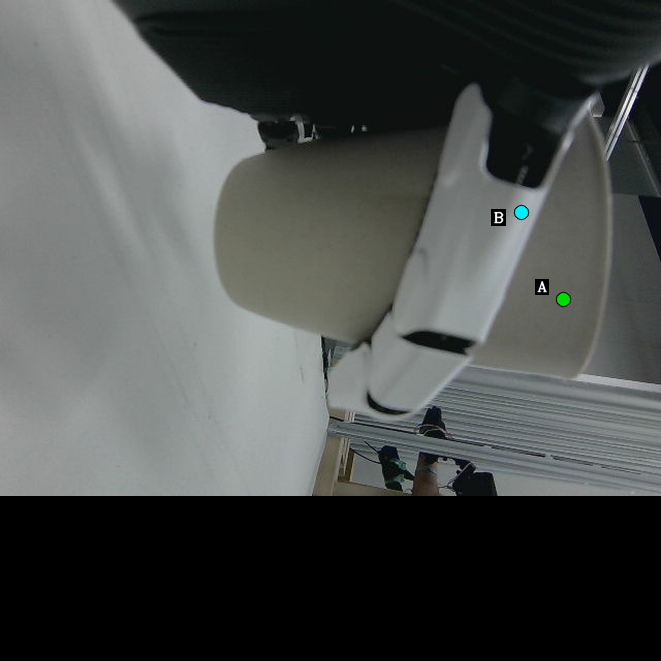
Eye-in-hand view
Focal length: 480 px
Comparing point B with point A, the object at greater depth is point A.
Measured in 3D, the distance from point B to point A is 3.4 centimetres.
